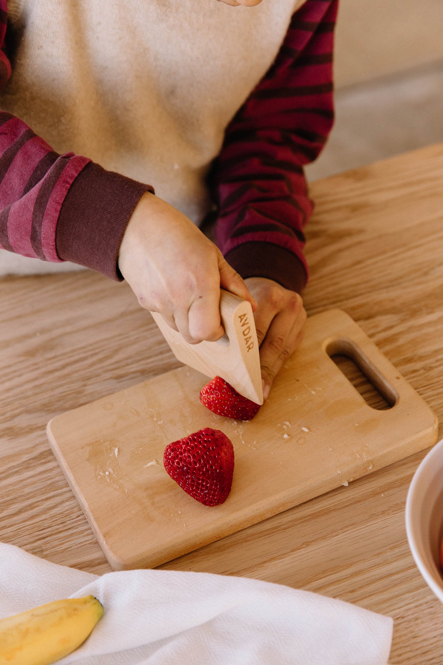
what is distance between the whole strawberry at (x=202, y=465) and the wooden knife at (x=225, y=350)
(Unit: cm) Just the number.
8.6
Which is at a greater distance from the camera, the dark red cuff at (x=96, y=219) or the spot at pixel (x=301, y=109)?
spot at pixel (x=301, y=109)
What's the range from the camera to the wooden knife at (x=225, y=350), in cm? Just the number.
64.8
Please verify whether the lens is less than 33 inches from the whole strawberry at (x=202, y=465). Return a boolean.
true
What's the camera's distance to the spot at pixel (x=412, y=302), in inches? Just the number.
30.6
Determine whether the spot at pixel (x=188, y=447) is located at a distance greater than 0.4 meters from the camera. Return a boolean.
true
